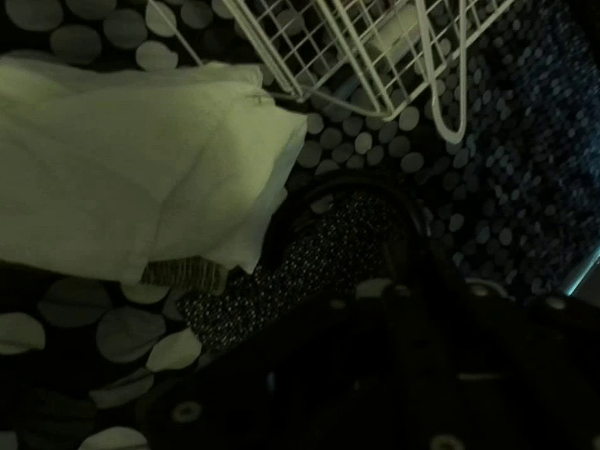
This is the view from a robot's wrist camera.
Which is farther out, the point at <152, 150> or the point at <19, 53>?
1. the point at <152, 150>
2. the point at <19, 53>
2
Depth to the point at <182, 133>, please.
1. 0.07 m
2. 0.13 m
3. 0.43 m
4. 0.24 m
3
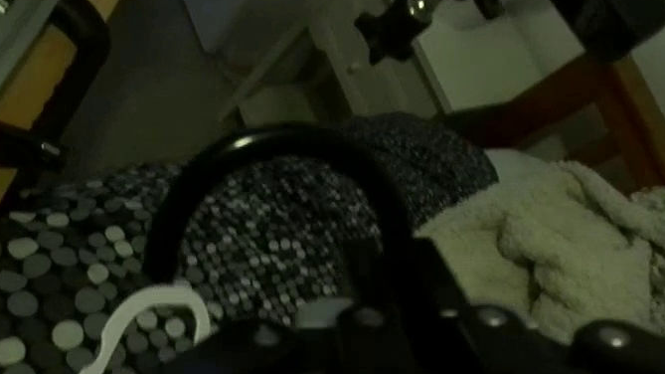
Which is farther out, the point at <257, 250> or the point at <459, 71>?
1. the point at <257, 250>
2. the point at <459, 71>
2
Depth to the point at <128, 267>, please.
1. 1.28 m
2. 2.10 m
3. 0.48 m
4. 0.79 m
4
